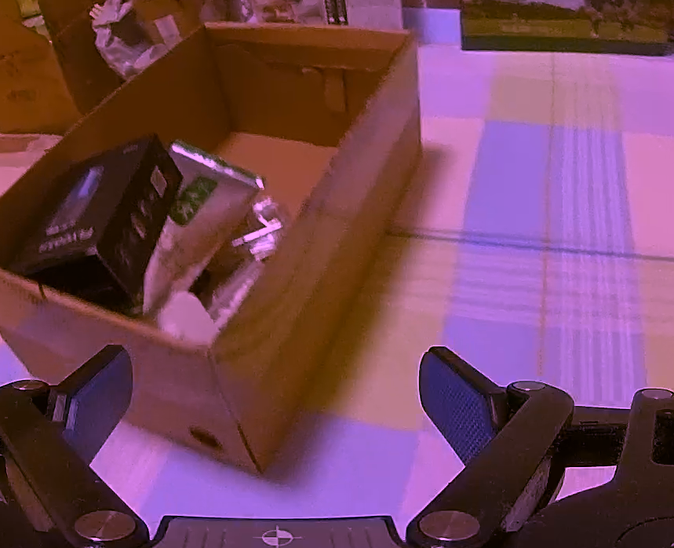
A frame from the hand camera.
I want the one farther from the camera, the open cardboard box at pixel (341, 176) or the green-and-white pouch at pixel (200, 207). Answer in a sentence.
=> The green-and-white pouch sits farther back.
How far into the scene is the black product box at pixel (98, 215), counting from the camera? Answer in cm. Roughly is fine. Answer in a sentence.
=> It's roughly 33cm from the lens.
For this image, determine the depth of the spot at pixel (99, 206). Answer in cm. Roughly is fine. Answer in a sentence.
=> It's about 34cm away.
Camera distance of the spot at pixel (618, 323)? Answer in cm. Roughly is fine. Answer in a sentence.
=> It's about 39cm away.
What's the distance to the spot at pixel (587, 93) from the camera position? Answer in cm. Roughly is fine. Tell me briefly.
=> 59cm, roughly.
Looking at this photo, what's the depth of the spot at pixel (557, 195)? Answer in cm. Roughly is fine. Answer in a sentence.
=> It's about 49cm away.
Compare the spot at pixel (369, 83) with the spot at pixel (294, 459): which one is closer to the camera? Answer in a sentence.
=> The spot at pixel (294, 459) is in front.
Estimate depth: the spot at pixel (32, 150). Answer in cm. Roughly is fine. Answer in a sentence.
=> I'd say 117cm.
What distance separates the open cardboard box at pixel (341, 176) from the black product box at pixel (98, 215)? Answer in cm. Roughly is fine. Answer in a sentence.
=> The distance is about 15cm.
